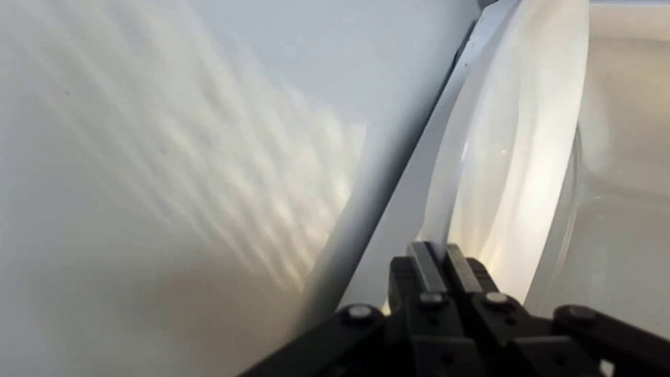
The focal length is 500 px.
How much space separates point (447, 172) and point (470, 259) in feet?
0.107

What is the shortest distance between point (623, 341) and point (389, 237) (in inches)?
7.45

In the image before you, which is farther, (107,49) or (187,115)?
(187,115)

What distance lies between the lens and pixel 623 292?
0.461 metres

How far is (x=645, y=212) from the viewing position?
1.520ft

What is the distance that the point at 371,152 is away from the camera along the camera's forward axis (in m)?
0.302

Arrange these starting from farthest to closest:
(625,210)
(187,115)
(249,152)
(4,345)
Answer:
(625,210)
(249,152)
(187,115)
(4,345)

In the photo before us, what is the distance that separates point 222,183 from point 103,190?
0.053 metres

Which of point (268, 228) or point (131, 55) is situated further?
point (268, 228)

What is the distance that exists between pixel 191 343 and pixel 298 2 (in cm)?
16.5

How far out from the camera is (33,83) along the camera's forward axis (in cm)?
15.9

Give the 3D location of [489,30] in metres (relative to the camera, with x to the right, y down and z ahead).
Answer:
(0.097, -0.099, 0.320)

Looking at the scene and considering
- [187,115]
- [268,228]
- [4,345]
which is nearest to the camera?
[4,345]

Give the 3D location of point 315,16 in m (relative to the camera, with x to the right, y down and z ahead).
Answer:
(-0.009, -0.081, 0.242)

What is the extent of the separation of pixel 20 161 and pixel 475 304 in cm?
14.5

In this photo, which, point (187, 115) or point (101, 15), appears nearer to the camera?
point (101, 15)

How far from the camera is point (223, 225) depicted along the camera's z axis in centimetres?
22.9

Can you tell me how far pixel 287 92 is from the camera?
23.9cm

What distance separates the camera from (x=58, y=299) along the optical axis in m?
0.179

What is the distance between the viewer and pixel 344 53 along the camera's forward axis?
263 millimetres

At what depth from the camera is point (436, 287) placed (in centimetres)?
13.5

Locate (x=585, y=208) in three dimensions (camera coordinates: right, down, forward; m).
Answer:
(0.248, 0.020, 0.494)

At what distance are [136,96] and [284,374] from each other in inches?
5.06
